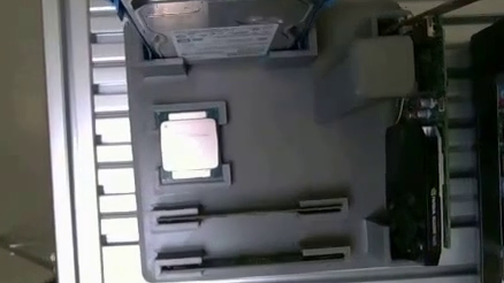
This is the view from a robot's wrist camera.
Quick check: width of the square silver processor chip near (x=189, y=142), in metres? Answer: ~0.042 metres
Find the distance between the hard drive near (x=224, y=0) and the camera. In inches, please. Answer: ~8.4 inches
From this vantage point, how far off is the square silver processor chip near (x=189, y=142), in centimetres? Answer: ~33.7 centimetres
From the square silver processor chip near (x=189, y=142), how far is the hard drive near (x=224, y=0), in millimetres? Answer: ~139 millimetres
